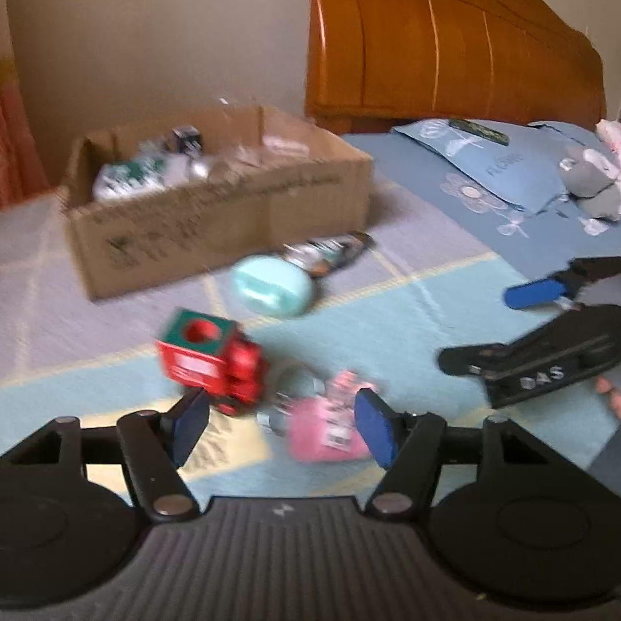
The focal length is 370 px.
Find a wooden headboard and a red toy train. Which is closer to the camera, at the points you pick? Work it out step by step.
Wooden headboard: at (405, 46), depth ~ 76.9 cm
Red toy train: at (204, 351), depth ~ 17.2 cm
Compare the depths: 17.2 < 76.9
Closer: red toy train
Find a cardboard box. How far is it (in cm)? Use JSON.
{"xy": [151, 240], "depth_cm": 25.1}
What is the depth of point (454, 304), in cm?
27.5
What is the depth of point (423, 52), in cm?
79.4
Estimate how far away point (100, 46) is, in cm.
65.8
